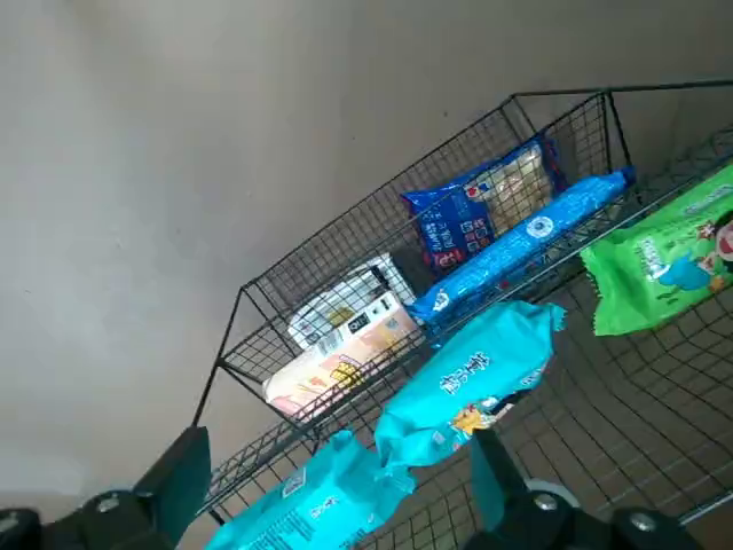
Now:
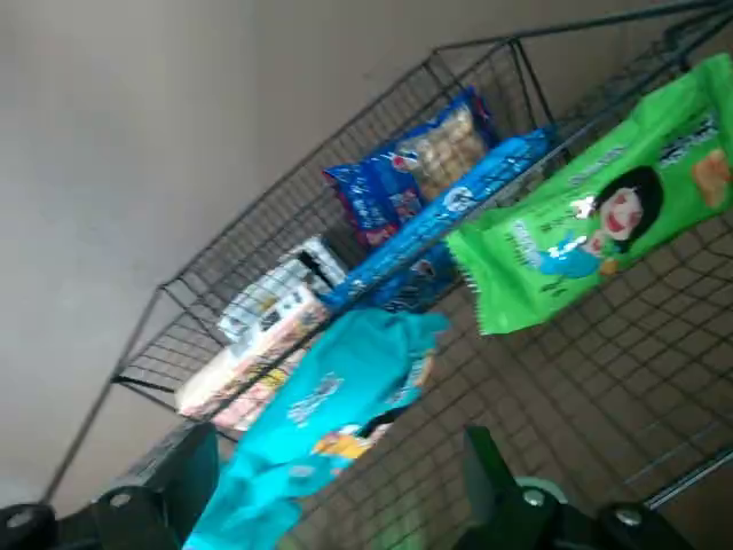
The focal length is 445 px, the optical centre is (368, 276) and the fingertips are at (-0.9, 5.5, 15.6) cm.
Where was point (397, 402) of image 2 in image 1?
[528, 384]
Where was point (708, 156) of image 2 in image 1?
out of view
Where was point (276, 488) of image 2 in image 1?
[420, 448]
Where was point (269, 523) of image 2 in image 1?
[391, 488]
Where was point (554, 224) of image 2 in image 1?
[678, 242]
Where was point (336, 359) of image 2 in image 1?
[482, 341]
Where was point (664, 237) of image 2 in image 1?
out of view
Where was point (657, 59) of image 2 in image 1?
out of view
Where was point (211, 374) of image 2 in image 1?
[298, 368]
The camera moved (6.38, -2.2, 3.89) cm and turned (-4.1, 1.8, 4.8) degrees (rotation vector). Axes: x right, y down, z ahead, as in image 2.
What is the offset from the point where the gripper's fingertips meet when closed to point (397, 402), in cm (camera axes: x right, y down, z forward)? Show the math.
Match in image 1: (528, 384)
Lens distortion: small
Without the rotation = (528, 384) rotated by (4.1, -1.8, -4.8) degrees = (517, 337)
Disparity in x = 517 - 397 = 120 px
Pixels from centre = 517 - 368 = 149 px
Depth = (focal length * move right - pixels from centre * move ahead) / disparity = (445 * 6.38 - 149 * 3.89) / 120 = (2839.1 - 579.61) / 120 = 2259.49 / 120 = 18.8 cm
Right of the camera = (x - centre x) * depth / focal length = (397 - 368) * 18.8 / 445 = 1.2 cm
Down from the camera = (y - centre y) * depth / focal length = (402 - 276) * 18.8 / 445 = 5.3 cm
From the fingertips = (right, down, depth) - fingertips = (1.2, 5.3, 18.8) - (-0.9, 5.5, 15.6) = (2.1, -0.2, 3.2) cm
Between the fingers? no
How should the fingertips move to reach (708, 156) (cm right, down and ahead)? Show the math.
Match in image 1: out of view, so can't triangulate
Depth: about 16.7 cm
Right of the camera: about 12.9 cm
Down from the camera: about -4.6 cm
From the fingertips = (right, down, depth) - fingertips = (12.9, -4.6, 16.7) - (-0.9, 5.5, 15.6) = (13.8, -10.1, 1.1) cm
Between the fingers? no
